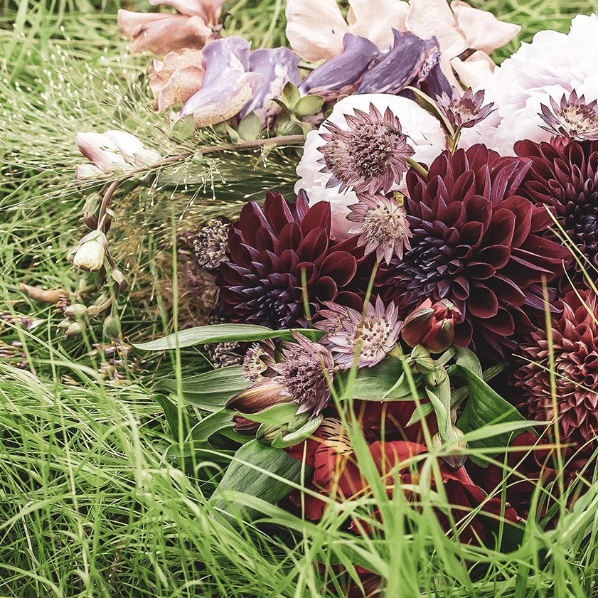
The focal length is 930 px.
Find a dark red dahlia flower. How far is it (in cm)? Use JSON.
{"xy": [474, 247], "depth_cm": 43.4}
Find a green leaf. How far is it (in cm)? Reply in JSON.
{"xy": [221, 336], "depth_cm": 44.5}
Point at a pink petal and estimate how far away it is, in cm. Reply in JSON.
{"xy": [313, 18], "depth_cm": 52.8}
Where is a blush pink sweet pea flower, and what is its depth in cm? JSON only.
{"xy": [190, 6], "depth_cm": 54.2}
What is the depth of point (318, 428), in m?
0.437
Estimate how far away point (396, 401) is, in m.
0.441
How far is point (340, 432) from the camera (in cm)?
43.2
